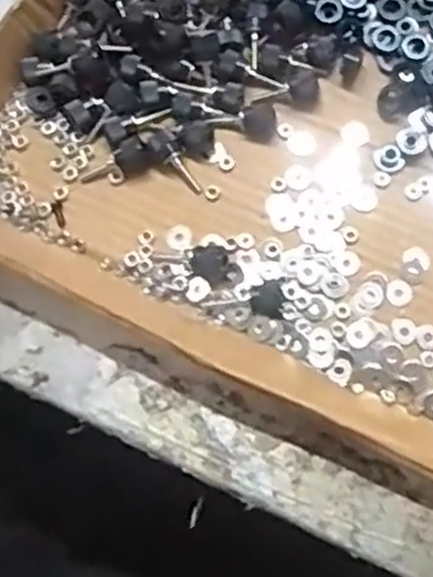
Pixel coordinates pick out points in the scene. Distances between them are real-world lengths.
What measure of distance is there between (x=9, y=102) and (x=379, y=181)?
0.637 feet

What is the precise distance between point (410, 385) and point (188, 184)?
0.144 metres

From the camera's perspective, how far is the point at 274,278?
34.0 centimetres

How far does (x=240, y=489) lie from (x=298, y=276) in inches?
3.81

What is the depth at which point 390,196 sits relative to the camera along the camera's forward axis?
1.124 feet

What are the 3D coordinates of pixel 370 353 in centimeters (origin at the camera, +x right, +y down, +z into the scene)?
(7.2, 2.9, 33.0)

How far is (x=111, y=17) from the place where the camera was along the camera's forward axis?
35.9cm

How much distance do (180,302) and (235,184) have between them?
0.064 meters

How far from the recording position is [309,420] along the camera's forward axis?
13.17 inches

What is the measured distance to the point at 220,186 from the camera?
0.354m

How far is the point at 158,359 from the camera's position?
34.8cm

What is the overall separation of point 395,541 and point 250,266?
136 millimetres

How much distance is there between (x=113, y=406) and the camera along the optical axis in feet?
1.142

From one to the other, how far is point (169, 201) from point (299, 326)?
3.53 inches

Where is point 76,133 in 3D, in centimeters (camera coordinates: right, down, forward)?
(-7.1, -8.1, 36.6)

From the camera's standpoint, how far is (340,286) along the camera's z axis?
33.8cm

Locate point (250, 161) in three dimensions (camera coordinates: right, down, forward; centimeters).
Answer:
(1.7, -6.5, 35.5)

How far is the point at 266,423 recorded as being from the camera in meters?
0.338
